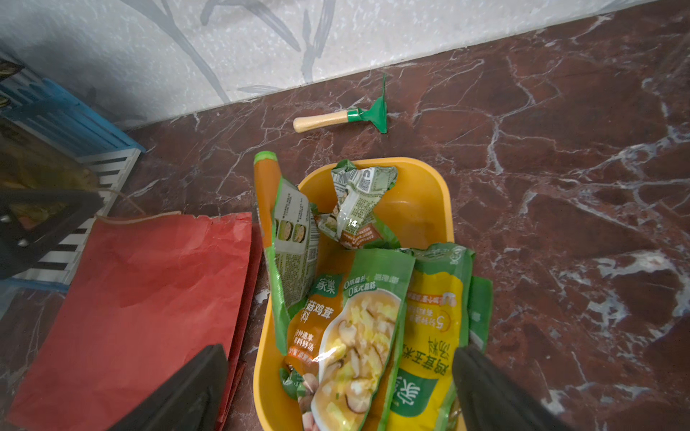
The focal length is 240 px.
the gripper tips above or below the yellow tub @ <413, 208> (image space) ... below
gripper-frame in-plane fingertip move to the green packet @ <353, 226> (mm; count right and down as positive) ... [14, 22]
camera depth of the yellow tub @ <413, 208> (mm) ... 290
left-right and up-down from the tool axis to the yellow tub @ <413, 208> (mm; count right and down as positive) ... [89, 33]
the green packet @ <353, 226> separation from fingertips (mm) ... 142
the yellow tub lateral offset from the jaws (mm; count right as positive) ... 89
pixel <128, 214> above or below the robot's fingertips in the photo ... above
